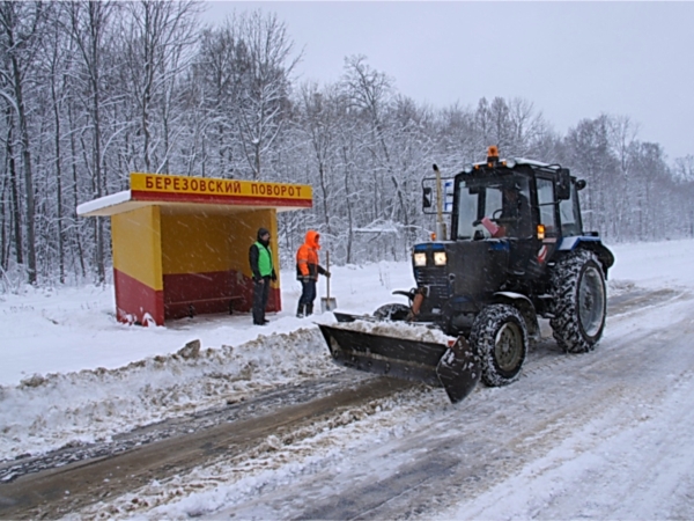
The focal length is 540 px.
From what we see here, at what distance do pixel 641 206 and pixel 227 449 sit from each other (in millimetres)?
65108

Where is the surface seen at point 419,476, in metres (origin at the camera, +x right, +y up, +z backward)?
(0.50, -1.49, -3.70)

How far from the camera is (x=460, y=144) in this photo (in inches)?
1519

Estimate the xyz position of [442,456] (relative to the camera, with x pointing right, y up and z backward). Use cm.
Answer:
(72, -147, -402)

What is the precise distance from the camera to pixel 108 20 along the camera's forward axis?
69.2ft

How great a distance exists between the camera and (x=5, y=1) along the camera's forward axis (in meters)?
18.0

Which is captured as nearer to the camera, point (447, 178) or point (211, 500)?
point (211, 500)

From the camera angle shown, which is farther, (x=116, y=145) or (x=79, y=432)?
(x=116, y=145)

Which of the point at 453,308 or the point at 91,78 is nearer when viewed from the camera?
the point at 453,308

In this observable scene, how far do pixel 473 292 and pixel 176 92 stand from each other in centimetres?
2258

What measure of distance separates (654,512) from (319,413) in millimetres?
2810

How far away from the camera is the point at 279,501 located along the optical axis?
11.2 ft

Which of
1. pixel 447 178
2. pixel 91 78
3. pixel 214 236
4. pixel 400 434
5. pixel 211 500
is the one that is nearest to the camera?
pixel 211 500

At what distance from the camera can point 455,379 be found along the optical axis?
4.93 meters

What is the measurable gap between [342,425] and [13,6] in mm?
20537

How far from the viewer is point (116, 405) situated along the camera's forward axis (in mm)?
5441

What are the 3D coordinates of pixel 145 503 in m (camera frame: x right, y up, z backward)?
(-1.30, -1.56, -3.45)

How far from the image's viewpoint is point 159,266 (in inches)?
369

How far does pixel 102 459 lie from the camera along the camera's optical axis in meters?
4.27

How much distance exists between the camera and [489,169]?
7.16 m

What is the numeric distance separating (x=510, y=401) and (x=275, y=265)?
6.60m

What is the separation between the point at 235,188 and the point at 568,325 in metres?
6.10

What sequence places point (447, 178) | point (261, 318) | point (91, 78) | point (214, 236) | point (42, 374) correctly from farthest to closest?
point (91, 78) → point (214, 236) → point (261, 318) → point (447, 178) → point (42, 374)
